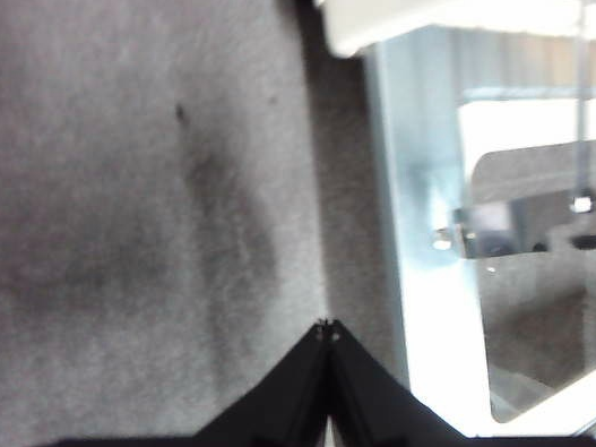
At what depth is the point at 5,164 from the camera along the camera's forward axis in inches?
5.00

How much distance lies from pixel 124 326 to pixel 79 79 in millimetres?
65

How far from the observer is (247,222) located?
15.6 cm

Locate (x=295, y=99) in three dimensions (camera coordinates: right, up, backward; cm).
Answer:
(-0.1, 3.9, -16.3)

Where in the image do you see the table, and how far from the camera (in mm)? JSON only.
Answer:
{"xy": [115, 187], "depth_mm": 138}

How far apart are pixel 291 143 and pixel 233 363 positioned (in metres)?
0.070

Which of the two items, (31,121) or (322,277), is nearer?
(31,121)

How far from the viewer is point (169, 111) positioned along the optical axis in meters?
0.144

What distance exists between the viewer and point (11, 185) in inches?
4.98

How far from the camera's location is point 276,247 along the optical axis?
0.529 feet

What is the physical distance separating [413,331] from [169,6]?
0.364ft

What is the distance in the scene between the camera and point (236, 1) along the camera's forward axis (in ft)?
0.501

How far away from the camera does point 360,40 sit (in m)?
0.136

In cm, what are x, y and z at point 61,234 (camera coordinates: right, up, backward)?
(-5.9, -0.3, -13.2)

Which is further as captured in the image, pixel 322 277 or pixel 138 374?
pixel 322 277

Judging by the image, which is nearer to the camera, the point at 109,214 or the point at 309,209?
the point at 109,214

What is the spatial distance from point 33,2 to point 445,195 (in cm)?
11.6

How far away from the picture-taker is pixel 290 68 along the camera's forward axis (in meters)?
0.162
